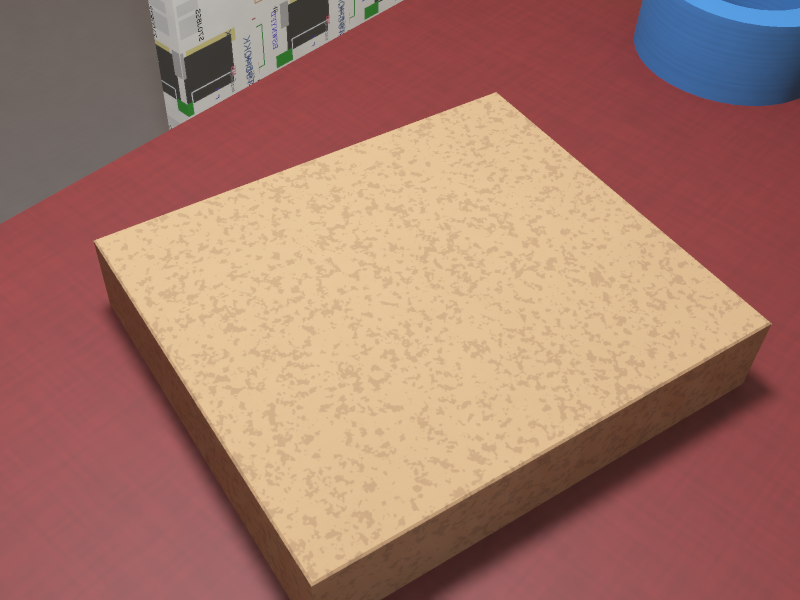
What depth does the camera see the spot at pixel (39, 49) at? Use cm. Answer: approx. 199.5 cm
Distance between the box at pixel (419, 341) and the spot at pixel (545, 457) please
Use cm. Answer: approx. 6.2 cm
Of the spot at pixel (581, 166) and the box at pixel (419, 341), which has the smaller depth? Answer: the box at pixel (419, 341)
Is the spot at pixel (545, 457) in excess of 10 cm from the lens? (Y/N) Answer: Y
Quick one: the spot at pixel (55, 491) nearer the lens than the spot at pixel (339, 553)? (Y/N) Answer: N
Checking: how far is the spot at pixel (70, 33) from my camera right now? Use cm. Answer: approx. 204.0 cm
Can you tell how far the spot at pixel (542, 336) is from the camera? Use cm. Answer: approx. 35.1 cm
